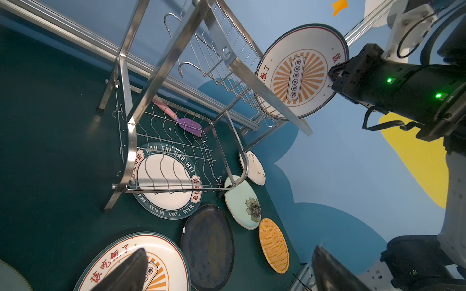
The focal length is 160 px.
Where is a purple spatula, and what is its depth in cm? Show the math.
Pixel: (190, 125)
Edges: (159, 108), (201, 132)
Apparent span = √((201 − 159)² + (132 − 108)²) = 48 px
True span ≈ 15.9 cm
Distance = focal length × true span / apparent span = 160 × 15.9 / 48 = 53.0 cm
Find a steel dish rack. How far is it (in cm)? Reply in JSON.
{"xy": [209, 27], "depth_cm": 15.8}
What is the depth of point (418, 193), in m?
0.57
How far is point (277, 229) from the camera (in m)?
0.68
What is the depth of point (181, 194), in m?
0.43
